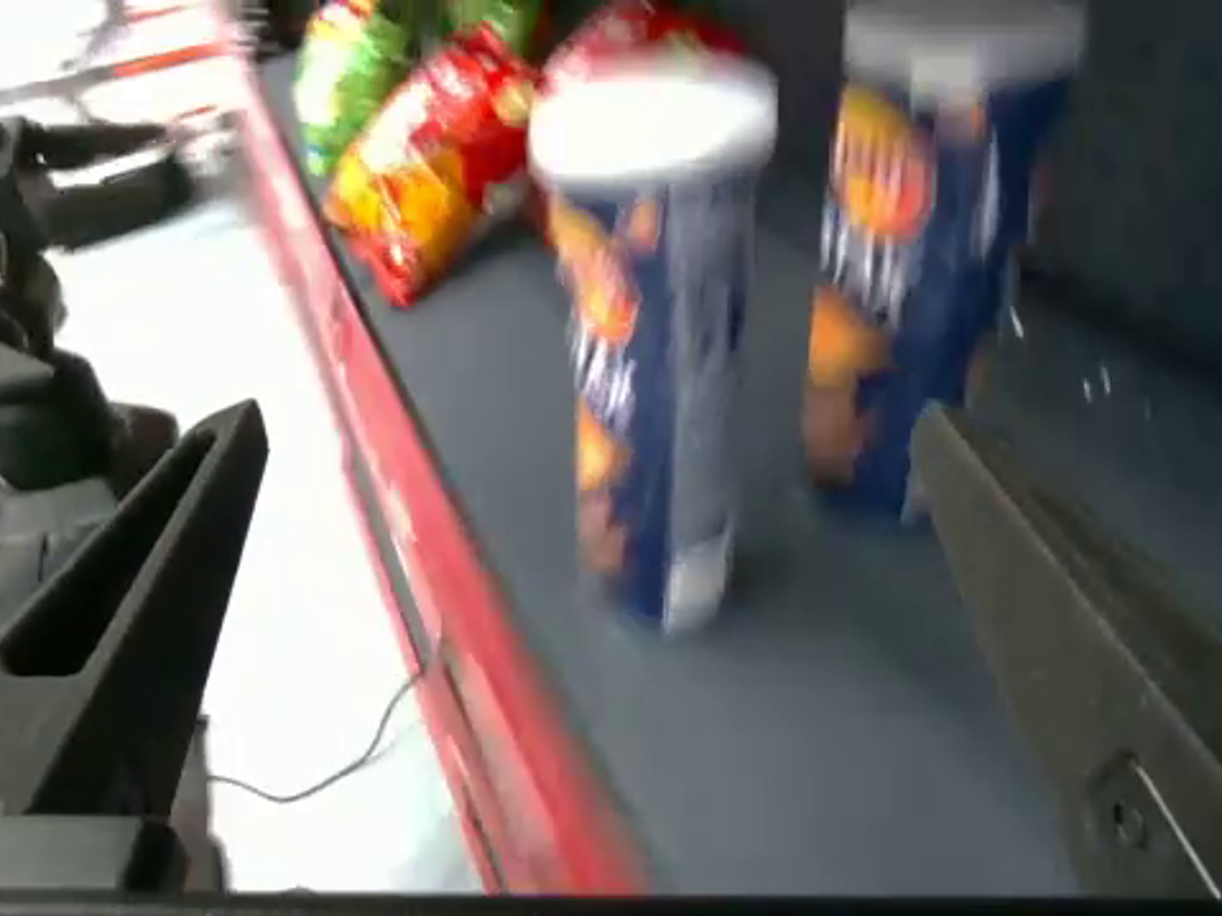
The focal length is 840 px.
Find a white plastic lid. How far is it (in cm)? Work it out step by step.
Position in the image: (667, 118)
Opposite edges: (532, 131), (776, 107)
Span in pixels = sqrt((776 - 532)**2 + (131 - 107)**2) = 245 px
True span ~ 7.5 cm
Distance from the camera = focal length * true span / span in pixels = 840 * 7.5 / 245 = 25.7 cm
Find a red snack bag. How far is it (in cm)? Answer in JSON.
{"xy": [434, 164], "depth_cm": 59.3}
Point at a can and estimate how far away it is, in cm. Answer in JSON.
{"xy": [963, 65], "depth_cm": 24.9}
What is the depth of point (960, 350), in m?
0.31
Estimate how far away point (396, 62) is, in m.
0.80
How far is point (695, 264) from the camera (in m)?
0.26
